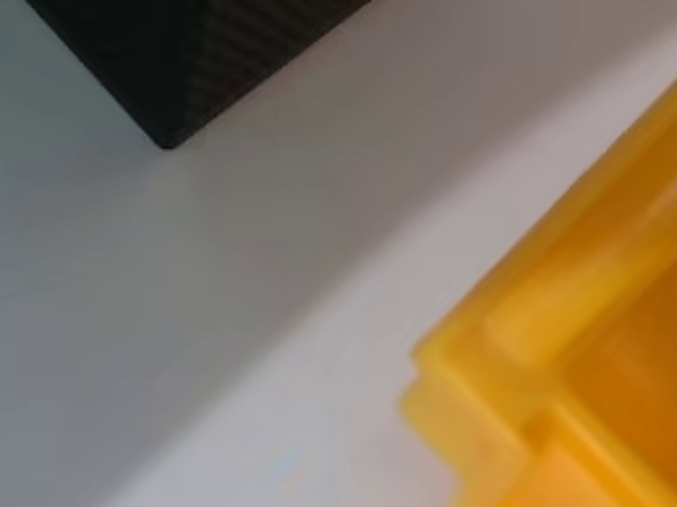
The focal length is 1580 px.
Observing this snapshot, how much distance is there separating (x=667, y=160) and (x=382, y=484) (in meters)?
0.089

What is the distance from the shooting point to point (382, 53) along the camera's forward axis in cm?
25.3

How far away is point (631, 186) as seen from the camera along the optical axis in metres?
0.155

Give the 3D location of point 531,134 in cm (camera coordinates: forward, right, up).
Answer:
(25.3, 3.0, 1.9)

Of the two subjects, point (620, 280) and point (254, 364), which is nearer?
point (620, 280)

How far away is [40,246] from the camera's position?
0.754ft

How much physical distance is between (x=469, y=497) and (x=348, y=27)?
0.299 feet

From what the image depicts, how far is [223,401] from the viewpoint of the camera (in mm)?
227

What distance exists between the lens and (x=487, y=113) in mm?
252

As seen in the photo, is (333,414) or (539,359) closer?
(539,359)

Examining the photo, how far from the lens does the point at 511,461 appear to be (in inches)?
6.83

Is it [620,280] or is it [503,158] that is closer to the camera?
[620,280]

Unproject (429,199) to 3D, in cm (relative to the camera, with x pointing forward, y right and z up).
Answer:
(24.5, 1.4, 0.8)

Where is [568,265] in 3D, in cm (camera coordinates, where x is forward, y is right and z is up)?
(16.2, 2.3, -0.1)

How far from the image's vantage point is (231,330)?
23.1 cm

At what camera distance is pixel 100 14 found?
0.223 meters

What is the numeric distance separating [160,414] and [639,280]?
0.084 meters

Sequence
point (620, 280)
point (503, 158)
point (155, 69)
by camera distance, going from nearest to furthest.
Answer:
point (620, 280)
point (155, 69)
point (503, 158)

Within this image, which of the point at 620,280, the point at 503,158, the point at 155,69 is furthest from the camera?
the point at 503,158

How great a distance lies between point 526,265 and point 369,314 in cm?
7.6

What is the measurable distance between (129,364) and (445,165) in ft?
0.194

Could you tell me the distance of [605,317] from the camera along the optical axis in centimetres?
17.2
